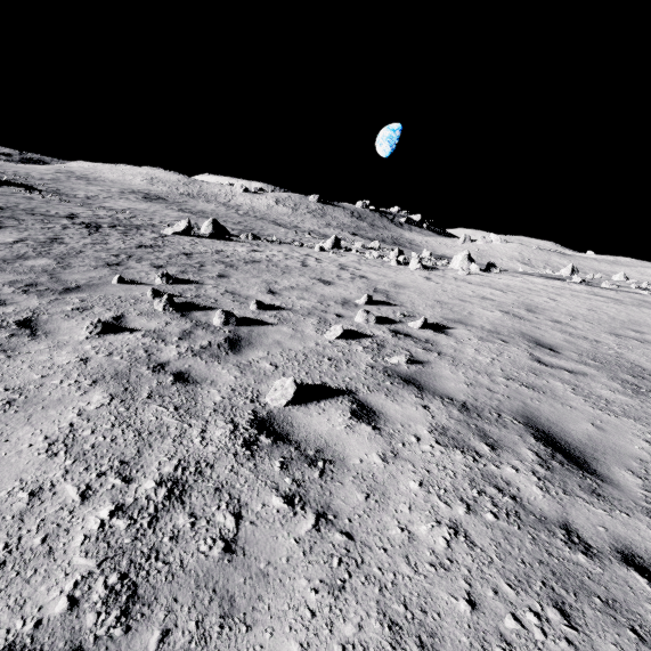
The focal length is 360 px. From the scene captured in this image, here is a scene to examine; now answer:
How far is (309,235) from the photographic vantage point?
46.7 m

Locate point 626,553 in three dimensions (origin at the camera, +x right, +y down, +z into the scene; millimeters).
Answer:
(2001, 1510, 2489)

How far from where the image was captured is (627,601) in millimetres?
2153

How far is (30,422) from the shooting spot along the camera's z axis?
2.99m

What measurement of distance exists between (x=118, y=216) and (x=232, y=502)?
32.8 metres

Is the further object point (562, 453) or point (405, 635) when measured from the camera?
point (562, 453)

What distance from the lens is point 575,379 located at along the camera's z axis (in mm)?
5607

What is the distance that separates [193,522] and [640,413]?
5410mm

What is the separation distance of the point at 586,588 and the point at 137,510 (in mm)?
2717

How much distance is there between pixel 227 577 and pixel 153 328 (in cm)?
427

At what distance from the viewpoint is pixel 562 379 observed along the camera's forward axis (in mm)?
5540

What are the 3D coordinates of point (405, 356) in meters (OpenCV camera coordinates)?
(1.24, 0.47, 5.68)

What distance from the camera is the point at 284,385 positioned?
3.90 metres

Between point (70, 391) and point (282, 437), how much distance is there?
2.10 meters

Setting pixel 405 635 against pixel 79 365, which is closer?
pixel 405 635

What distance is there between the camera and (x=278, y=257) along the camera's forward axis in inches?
714

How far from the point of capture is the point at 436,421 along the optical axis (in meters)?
3.85

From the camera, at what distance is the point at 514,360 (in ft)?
19.9

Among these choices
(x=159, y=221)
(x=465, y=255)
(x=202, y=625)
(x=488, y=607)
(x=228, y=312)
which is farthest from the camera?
(x=159, y=221)

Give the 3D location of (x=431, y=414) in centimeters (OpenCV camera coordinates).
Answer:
(115, 95, 398)

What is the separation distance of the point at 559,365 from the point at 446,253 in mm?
76282

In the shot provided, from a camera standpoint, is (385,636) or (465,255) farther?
(465,255)

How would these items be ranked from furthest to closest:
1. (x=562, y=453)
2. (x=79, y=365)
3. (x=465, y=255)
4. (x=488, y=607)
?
(x=465, y=255), (x=79, y=365), (x=562, y=453), (x=488, y=607)
